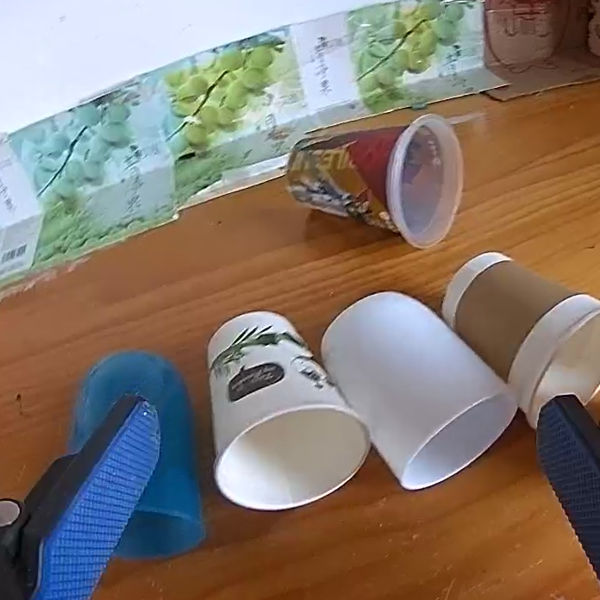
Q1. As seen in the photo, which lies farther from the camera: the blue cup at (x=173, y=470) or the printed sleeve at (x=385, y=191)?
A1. The printed sleeve

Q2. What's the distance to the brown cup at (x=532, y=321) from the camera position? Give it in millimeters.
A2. About 232 mm

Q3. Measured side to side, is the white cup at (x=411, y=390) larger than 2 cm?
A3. Yes

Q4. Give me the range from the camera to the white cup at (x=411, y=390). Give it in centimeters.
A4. About 22.7 cm

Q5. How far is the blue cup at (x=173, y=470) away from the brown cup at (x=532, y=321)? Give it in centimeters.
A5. About 17.9 cm

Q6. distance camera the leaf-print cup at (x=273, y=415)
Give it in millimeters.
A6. About 212 mm

